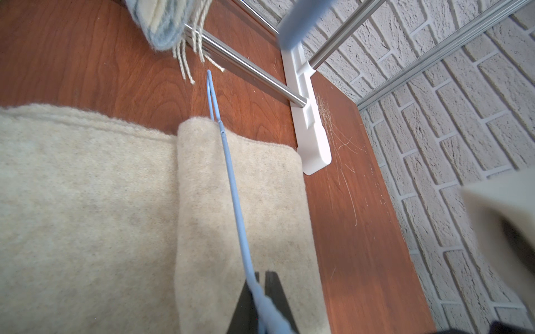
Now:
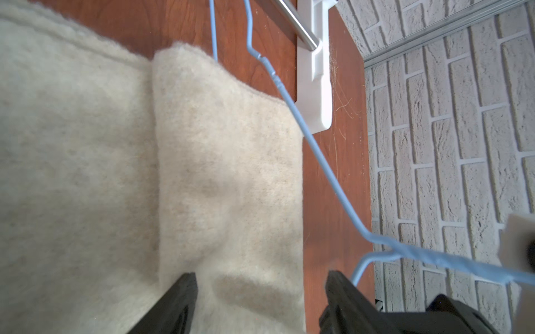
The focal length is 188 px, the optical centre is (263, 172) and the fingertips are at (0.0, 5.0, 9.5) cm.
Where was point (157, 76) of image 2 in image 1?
[179, 138]
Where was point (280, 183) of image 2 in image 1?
[281, 209]
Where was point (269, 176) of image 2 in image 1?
[270, 203]
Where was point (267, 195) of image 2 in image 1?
[270, 220]
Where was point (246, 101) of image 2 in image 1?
[243, 147]
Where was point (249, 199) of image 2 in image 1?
[253, 223]
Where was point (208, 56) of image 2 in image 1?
[213, 121]
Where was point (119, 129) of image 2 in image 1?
[159, 183]
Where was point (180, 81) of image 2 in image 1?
[193, 136]
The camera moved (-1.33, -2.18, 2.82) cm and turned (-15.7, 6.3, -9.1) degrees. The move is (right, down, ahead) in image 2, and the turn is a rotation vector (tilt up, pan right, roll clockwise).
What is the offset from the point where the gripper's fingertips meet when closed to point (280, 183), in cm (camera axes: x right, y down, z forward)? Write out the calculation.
Same point in image 1: (281, 209)
Lens distortion: small, but non-square pixels can throw off triangulation
Depth by eye ≈ 17.3 cm
Right of the camera = (x − centre x) × depth / focal length = (280 − 263) × 17.3 / 188 = 1.6 cm
Down from the camera = (y − centre y) × depth / focal length = (183 − 172) × 17.3 / 188 = 1.0 cm
Offset = (right, down, depth) − fingertips = (1.6, 1.0, 17.3) − (0.0, 5.0, 9.5) = (1.6, -4.0, 7.8) cm
Is that point where the fingertips would close? no
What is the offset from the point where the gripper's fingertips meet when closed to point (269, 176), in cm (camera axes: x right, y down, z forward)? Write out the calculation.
Same point in image 1: (270, 203)
Lens distortion: small, but non-square pixels can throw off triangulation
Depth by eye ≈ 16.6 cm
Right of the camera = (x − centre x) × depth / focal length = (269 − 263) × 16.6 / 188 = 0.5 cm
Down from the camera = (y − centre y) × depth / focal length = (176 − 172) × 16.6 / 188 = 0.4 cm
Offset = (right, down, depth) − fingertips = (0.5, 0.4, 16.6) − (0.0, 5.0, 9.5) = (0.5, -4.6, 7.1) cm
Is that point where the fingertips would close? no
